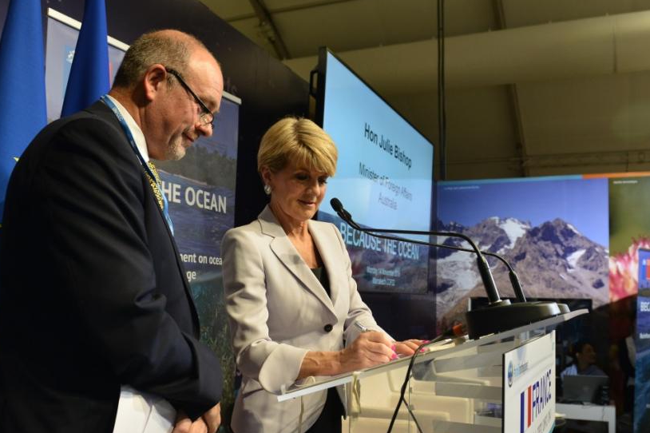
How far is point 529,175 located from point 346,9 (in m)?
3.53

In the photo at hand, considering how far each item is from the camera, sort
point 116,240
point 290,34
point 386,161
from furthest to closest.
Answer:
point 290,34, point 386,161, point 116,240

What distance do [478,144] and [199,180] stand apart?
20.4 ft

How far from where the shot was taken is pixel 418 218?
4.70m

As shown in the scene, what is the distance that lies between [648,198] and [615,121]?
90.1 inches

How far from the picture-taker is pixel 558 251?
5.55 meters

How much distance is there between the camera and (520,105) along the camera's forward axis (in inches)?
294

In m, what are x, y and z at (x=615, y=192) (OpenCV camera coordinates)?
(2.67, -0.21, 5.49)

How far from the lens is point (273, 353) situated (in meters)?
1.29

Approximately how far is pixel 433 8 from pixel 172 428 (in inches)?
232

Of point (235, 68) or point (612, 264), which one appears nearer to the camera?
point (235, 68)

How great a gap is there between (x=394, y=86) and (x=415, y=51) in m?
0.36

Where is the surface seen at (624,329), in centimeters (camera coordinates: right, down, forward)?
(268, 101, 528)

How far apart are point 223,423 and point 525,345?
174 centimetres

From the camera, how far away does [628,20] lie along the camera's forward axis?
5.08 meters

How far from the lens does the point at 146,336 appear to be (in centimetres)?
89

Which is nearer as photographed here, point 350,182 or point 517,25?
point 350,182

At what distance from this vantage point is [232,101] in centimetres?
276

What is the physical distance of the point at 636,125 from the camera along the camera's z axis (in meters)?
7.39

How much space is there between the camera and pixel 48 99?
183 centimetres

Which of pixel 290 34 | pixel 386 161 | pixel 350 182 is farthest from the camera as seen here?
pixel 290 34

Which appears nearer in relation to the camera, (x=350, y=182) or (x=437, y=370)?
(x=437, y=370)

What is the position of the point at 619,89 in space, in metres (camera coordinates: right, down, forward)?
(3.43, -1.48, 7.05)
